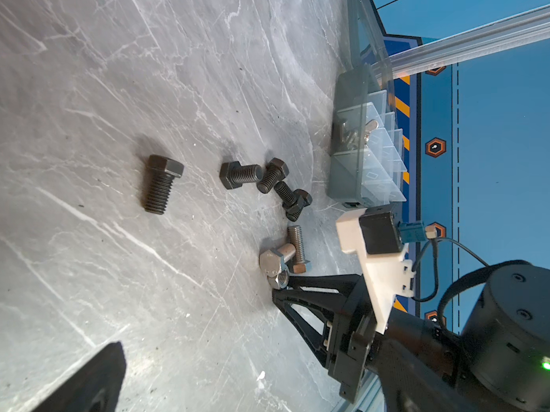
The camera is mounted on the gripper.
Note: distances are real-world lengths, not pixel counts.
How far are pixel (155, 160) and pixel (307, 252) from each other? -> 24 centimeters.
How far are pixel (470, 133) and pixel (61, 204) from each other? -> 79 centimeters.
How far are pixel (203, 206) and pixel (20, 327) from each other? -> 12 centimeters.
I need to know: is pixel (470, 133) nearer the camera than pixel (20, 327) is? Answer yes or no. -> No.
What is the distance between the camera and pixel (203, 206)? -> 21 centimeters.
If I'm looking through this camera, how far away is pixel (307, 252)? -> 36 centimeters.
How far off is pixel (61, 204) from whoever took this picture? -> 13 centimeters.
